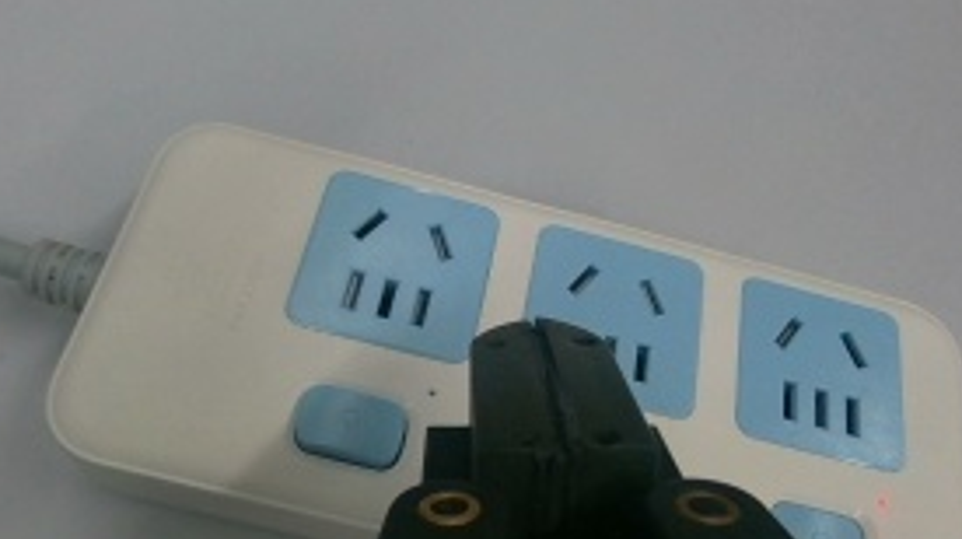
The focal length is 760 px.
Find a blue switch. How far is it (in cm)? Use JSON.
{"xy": [351, 421], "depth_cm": 12.8}
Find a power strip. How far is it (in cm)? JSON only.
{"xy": [309, 274], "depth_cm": 13.8}
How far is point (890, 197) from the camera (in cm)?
20.7
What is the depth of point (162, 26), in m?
0.193
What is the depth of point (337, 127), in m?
0.189
